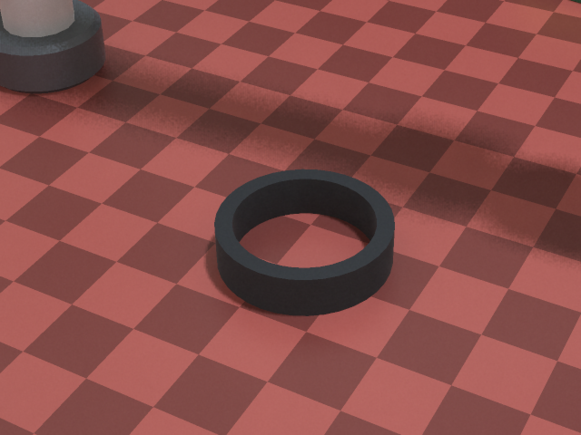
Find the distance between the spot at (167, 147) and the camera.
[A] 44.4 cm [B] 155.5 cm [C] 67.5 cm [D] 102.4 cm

[C] 67.5 cm

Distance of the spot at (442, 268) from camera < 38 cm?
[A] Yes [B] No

[B] No

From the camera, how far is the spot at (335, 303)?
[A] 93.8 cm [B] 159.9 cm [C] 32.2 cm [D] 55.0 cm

[D] 55.0 cm

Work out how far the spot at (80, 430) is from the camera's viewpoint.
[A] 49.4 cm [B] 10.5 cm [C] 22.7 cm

[A] 49.4 cm

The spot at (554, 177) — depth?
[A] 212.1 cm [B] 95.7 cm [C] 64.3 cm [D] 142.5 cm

[C] 64.3 cm

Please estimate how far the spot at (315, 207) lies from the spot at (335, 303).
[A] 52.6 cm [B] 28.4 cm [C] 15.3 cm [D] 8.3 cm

[D] 8.3 cm

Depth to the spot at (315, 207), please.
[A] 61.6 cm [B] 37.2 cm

[A] 61.6 cm

